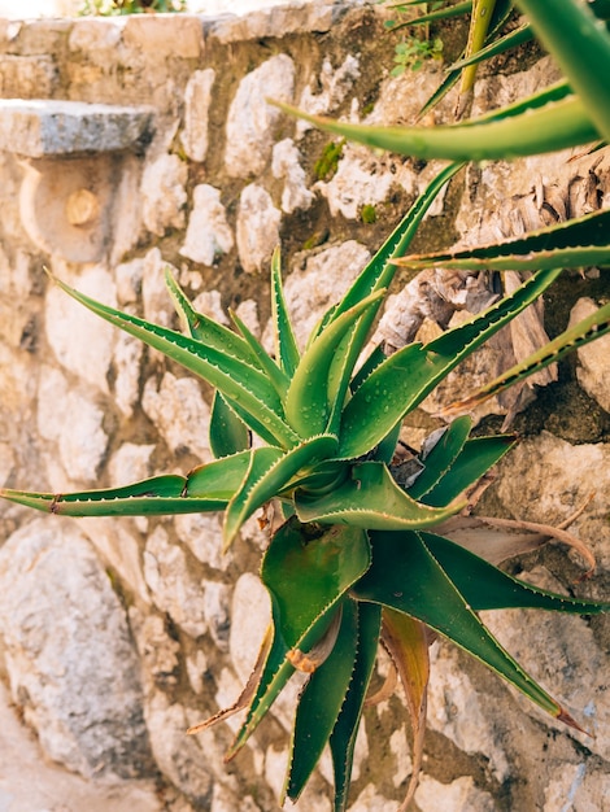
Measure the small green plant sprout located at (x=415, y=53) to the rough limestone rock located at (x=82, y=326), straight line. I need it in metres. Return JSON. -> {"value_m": 1.243}
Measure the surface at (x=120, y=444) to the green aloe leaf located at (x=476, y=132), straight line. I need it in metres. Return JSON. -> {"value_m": 1.926}
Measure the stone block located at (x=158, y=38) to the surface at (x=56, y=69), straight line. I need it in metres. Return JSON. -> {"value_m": 0.327}
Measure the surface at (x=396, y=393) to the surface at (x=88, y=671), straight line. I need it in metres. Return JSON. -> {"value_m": 1.530}
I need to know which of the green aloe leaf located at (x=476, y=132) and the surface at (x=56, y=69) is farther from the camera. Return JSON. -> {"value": "surface at (x=56, y=69)"}
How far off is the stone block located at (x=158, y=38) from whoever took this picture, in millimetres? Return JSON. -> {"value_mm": 2857}
